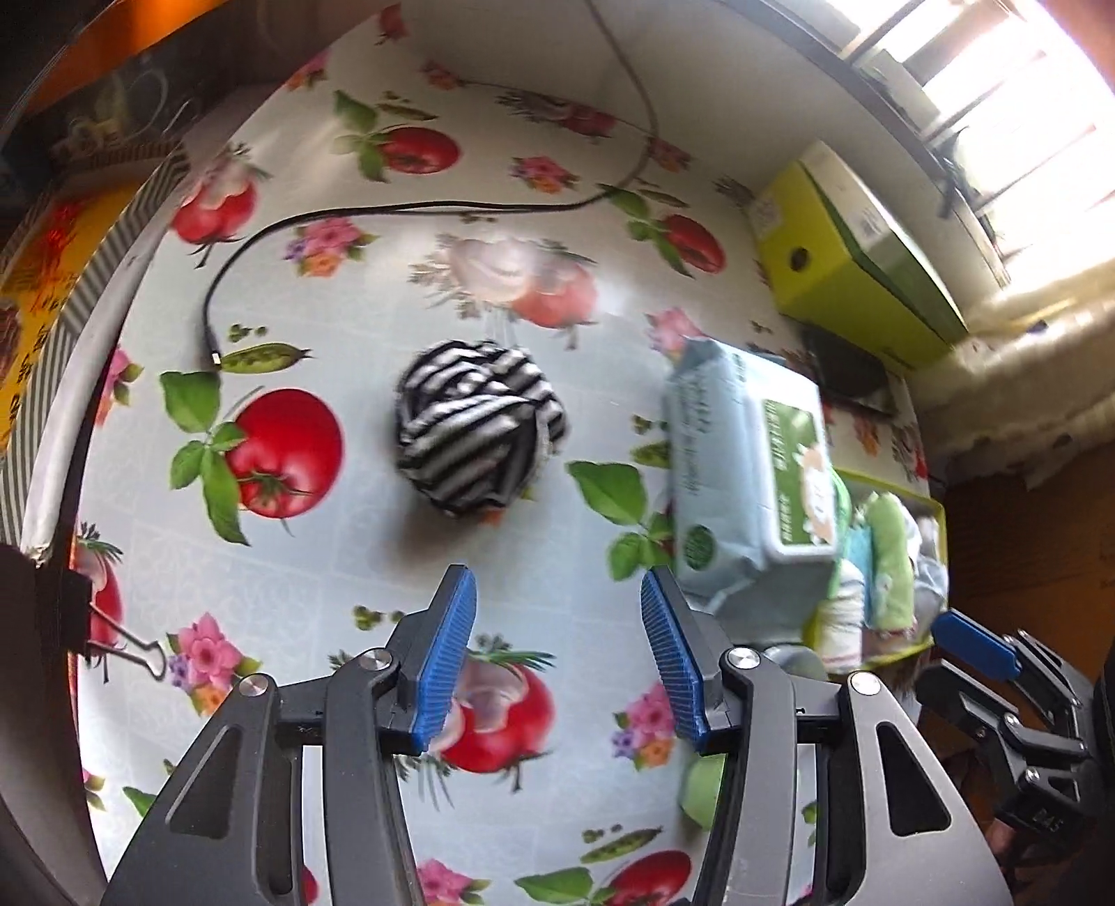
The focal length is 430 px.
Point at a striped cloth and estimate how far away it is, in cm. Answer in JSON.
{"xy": [478, 413], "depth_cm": 16.9}
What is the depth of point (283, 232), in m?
0.207
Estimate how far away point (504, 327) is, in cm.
24.3
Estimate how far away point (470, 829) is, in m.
0.167
